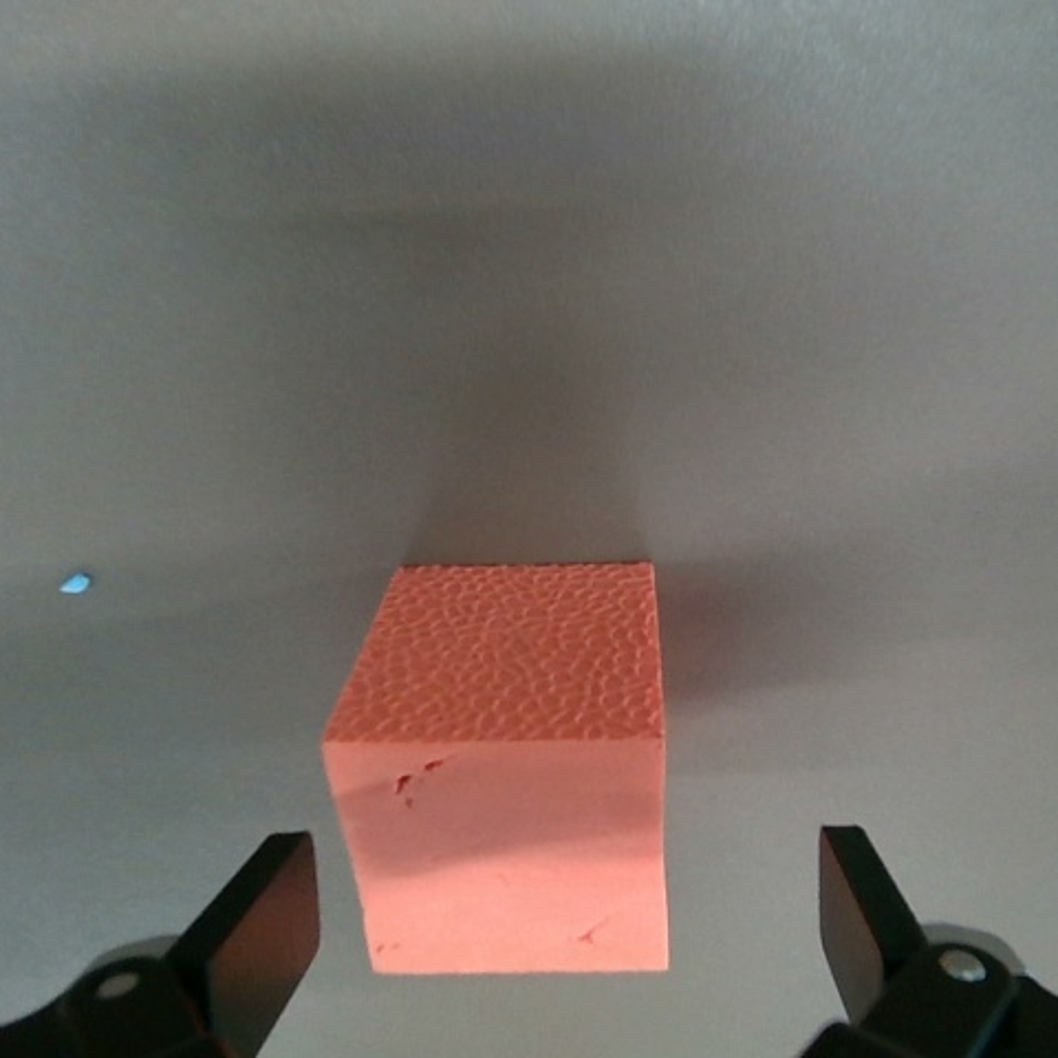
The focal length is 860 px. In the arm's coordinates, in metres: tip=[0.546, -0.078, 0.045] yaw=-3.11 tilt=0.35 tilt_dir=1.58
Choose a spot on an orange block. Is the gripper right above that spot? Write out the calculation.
Orange block: at (494, 737)
Going straight down, the gripper lands at: (568, 842)
Gap right in the image ≈ -0.012 m
Gap up in the image ≈ 0.025 m
Image right, in the arm's axes = (cos(yaw), sin(yaw)) = (cos(-3.11), sin(-3.11)) = (-1.000, -0.032)
Image up, in the arm's axes = (-sin(yaw), cos(yaw)) = (0.032, -1.000)
Move = gap right × image right + gap up × image up = -0.012 × (-1.000, -0.032) + 0.025 × (0.032, -1.000) = (0.013, -0.025) m
Goal = tip + move = (0.546, -0.078) + (0.013, -0.025) = (0.559, -0.103) m
Distance to move = √(0.013² + (-0.025)²) = 0.028 m
Lined up (within 0.02 m)? 0.028 ≥ 0.02, so no
